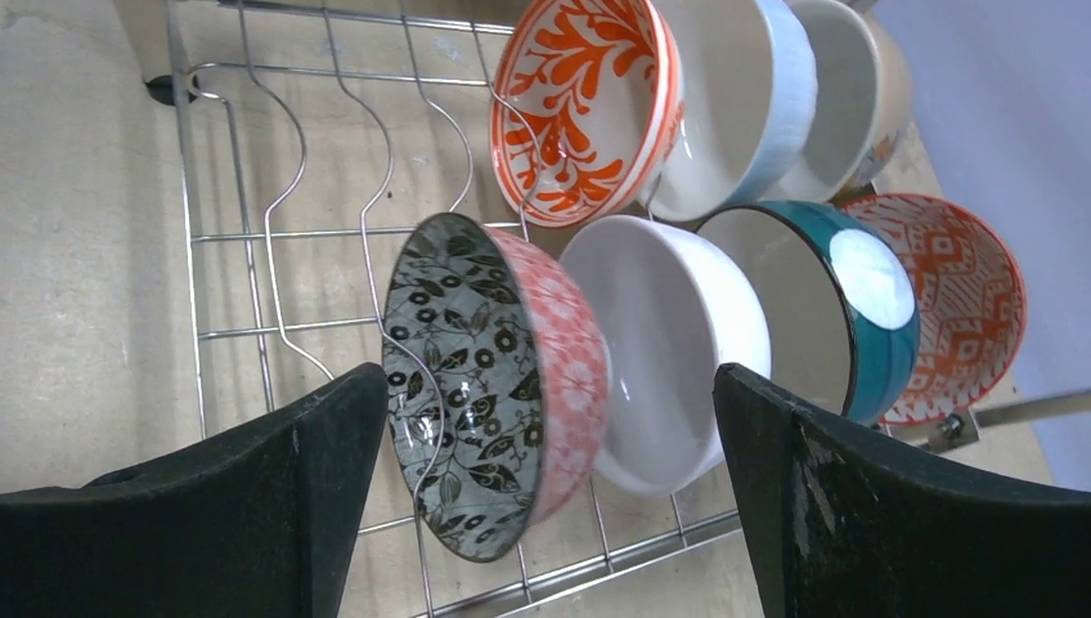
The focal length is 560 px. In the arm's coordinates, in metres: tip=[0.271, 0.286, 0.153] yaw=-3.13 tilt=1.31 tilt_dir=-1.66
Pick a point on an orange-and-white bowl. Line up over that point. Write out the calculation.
Orange-and-white bowl: at (588, 74)
Going straight down, the gripper lands at: (451, 454)
Error right in the picture ≈ 0.046 m
Error up in the picture ≈ 0.187 m
Picture right, in the arm's axes = (cos(yaw), sin(yaw)) = (cos(-3.13), sin(-3.13)) = (-1.000, -0.012)
Picture up, in the arm's axes = (-sin(yaw), cos(yaw)) = (0.012, -1.000)
Move = error right * picture right + error up * picture up = 0.046 * (-1.000, -0.012) + 0.187 * (0.012, -1.000) = (-0.044, -0.188) m
Goal = tip + move = (0.271, 0.286) + (-0.044, -0.188) = (0.227, 0.098) m
Distance to move = sqrt((-0.044)^2 + (-0.188)^2) = 0.193 m
Lined up before the move (within 0.02 m)? 0.193 >= 0.02, so no
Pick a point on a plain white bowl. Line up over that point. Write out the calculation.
Plain white bowl: at (668, 292)
Going straight down, the gripper lands at: (451, 454)
Error right in the picture ≈ 0.055 m
Error up in the picture ≈ 0.043 m
Picture right, in the arm's axes = (cos(yaw), sin(yaw)) = (cos(-3.13), sin(-3.13)) = (-1.000, -0.012)
Picture up, in the arm's axes = (-sin(yaw), cos(yaw)) = (0.012, -1.000)
Move = error right * picture right + error up * picture up = 0.055 * (-1.000, -0.012) + 0.043 * (0.012, -1.000) = (-0.054, -0.044) m
Goal = tip + move = (0.271, 0.286) + (-0.054, -0.044) = (0.217, 0.242) m
Distance to move = sqrt((-0.054)^2 + (-0.044)^2) = 0.070 m
Lined up before the move (within 0.02 m)? 0.070 >= 0.02, so no
